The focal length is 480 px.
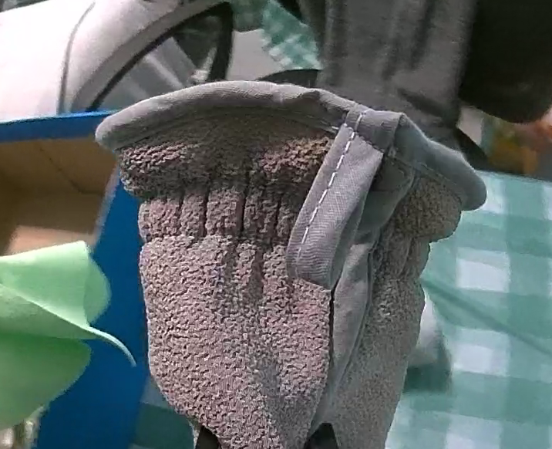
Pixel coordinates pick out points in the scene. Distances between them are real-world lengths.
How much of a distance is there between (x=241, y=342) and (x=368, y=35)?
584mm

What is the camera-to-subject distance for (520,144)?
2.642 feet

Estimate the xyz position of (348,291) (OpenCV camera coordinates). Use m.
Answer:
(0.015, 0.014, 0.097)

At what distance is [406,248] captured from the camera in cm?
10.5

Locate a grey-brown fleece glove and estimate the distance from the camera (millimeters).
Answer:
(255, 300), 95 millimeters

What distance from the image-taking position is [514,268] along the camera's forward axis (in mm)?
301

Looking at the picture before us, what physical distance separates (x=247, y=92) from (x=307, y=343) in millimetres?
52

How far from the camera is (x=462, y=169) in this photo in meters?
0.101

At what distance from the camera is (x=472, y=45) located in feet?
1.675

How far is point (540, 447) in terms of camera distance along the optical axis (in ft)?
0.788

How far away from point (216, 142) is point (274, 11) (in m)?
1.505

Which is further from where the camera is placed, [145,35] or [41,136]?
[145,35]

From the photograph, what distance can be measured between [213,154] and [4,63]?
49.83 inches

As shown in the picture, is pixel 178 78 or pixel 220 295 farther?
pixel 178 78

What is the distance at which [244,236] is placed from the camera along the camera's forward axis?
0.320 feet

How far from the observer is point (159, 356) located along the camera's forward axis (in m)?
0.099

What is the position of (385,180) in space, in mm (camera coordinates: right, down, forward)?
(21, -9, 90)

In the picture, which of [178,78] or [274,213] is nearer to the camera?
[274,213]
